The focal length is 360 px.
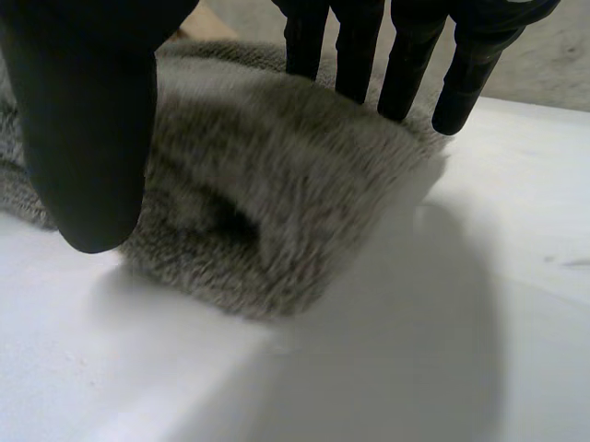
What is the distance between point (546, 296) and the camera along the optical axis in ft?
0.406

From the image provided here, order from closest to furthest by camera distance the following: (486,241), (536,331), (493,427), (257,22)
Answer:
(493,427) → (536,331) → (486,241) → (257,22)

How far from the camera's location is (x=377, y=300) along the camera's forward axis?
12.7cm

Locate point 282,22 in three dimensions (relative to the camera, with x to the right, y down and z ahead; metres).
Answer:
(-0.019, -0.395, 0.728)

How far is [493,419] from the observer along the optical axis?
8.9cm

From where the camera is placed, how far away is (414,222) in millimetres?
170

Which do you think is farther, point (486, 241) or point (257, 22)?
point (257, 22)

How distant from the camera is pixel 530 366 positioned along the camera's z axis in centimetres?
9.9

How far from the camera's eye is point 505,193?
20.0 centimetres

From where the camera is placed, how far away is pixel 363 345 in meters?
0.111

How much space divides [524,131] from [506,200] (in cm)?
19.2

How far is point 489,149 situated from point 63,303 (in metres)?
0.287

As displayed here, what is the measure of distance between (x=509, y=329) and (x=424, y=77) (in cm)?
60.2

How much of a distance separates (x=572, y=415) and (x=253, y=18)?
830mm

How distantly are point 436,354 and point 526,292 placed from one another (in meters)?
0.046

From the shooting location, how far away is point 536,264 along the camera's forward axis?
0.141 meters

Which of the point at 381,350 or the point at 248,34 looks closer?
the point at 381,350

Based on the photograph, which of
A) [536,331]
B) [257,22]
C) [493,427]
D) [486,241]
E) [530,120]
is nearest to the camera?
[493,427]

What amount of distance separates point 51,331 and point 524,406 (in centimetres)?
14.7

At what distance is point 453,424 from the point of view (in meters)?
0.089

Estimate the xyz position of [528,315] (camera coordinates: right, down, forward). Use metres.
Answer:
(0.076, 0.031, 0.115)

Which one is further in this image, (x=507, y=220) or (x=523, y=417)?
(x=507, y=220)

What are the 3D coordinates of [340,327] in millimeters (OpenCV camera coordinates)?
(16, 36, 118)
